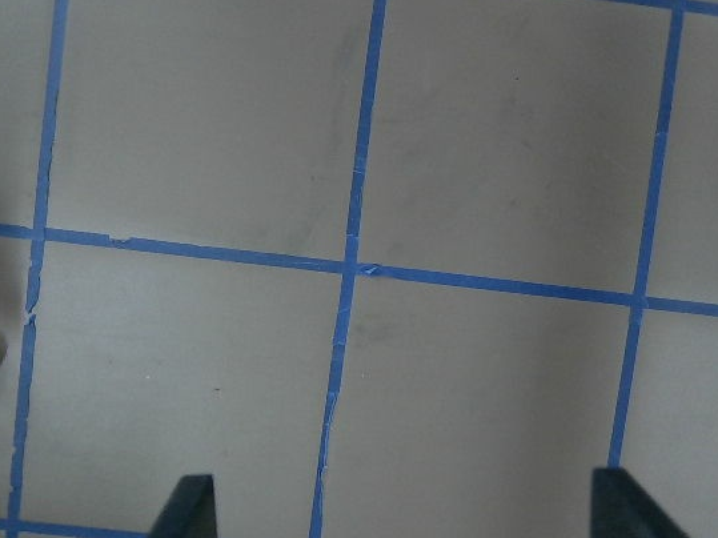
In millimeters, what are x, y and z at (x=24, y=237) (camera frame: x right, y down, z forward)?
(-261, -24, 479)

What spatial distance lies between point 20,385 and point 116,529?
139 millimetres

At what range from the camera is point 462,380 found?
505 mm

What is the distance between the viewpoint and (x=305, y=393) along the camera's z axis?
19.64 inches

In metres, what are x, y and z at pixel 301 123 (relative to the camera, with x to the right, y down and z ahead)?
(-0.045, -0.114, 0.483)

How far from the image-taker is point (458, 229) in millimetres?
495

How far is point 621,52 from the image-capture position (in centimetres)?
49.1

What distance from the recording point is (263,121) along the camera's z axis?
0.482 metres

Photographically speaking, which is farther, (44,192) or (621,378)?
(621,378)

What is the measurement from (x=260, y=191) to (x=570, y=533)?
14.99 inches

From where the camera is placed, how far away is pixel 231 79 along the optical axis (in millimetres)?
478

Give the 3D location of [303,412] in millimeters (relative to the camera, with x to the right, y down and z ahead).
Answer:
(-45, 116, 500)

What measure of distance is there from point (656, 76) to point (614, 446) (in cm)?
30.3

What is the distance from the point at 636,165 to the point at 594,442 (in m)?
0.229

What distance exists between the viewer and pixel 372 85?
48.4cm

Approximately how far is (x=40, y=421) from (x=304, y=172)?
11.38 inches

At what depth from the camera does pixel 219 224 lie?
486 millimetres

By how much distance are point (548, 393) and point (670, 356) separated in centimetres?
10.6

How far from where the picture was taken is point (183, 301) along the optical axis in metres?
0.489
